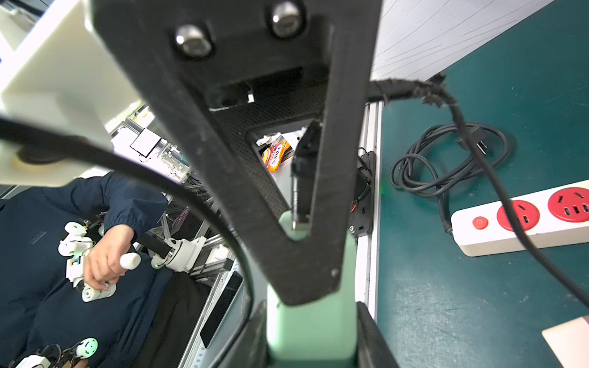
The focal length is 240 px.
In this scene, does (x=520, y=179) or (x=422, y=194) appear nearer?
(x=520, y=179)

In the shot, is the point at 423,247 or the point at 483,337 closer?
the point at 483,337

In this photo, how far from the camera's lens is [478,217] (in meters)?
0.29

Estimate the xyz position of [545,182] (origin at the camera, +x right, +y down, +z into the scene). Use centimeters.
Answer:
(30.6, -0.2, 27.9)

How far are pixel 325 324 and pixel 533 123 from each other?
1.432ft

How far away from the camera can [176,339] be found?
803mm

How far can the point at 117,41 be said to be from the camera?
5.3 centimetres

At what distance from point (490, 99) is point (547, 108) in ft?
0.30

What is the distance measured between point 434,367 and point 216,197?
1.050ft

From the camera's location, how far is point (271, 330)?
0.248 feet

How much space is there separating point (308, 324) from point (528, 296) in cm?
29.4

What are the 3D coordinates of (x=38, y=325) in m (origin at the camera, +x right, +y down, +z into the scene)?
(-0.681, 0.350, 0.698)

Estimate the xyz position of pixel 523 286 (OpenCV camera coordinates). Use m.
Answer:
(0.240, 0.101, 0.244)

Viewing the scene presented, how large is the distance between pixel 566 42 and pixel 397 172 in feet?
1.05

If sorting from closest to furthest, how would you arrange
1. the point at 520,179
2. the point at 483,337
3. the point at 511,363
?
the point at 511,363 → the point at 483,337 → the point at 520,179

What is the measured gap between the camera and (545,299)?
8.92 inches

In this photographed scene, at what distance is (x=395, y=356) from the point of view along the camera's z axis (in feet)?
0.97

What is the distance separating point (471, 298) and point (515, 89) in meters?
0.33

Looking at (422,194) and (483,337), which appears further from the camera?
(422,194)

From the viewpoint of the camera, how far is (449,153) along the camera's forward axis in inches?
15.93

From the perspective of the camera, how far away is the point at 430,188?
0.39 metres

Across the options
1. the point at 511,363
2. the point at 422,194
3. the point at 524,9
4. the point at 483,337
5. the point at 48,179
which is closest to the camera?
the point at 48,179

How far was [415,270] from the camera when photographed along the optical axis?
337 mm
